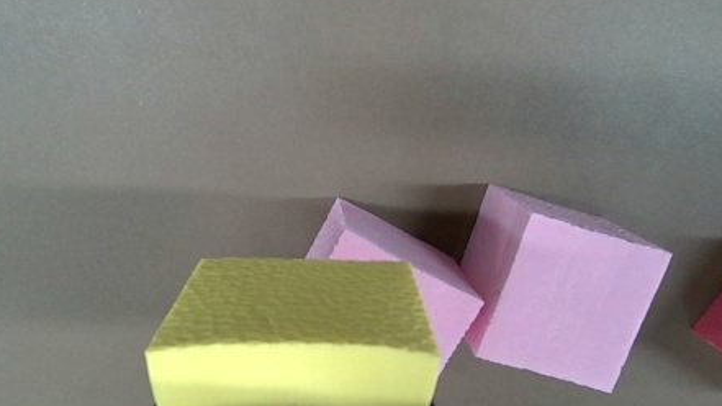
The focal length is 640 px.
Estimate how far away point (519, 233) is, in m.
0.248
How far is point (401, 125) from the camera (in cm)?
29.2
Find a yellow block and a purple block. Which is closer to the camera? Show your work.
Yellow block: pixel (293, 367), depth: about 12.8 cm
Purple block: pixel (567, 284), depth: about 24.8 cm
Depths: 12.8 < 24.8
Answer: yellow block
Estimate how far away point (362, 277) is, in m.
0.166
